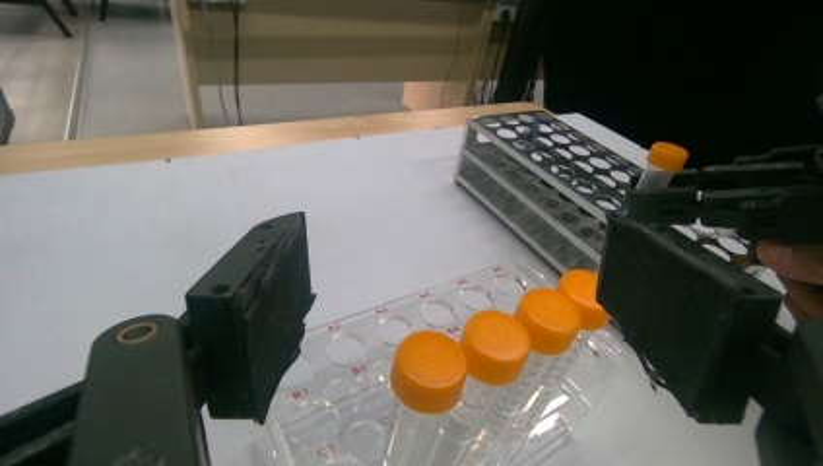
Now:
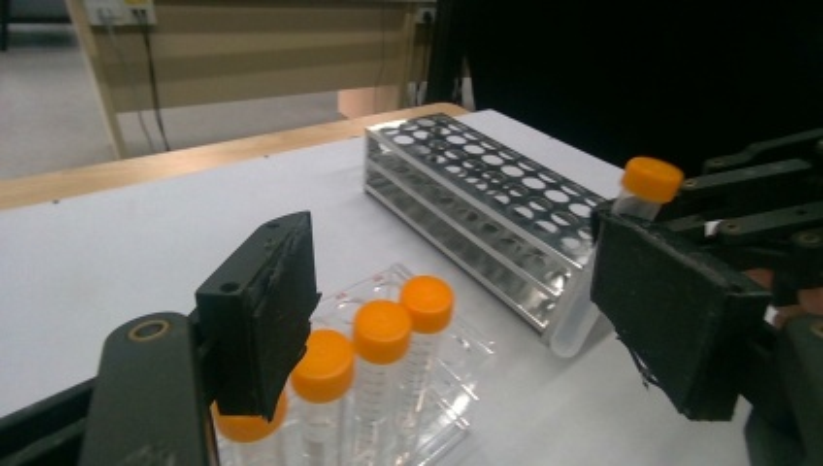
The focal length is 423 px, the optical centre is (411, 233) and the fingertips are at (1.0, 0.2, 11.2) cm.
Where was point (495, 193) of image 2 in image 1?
[604, 196]
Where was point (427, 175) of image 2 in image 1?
[531, 171]
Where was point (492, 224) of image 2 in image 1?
[593, 227]
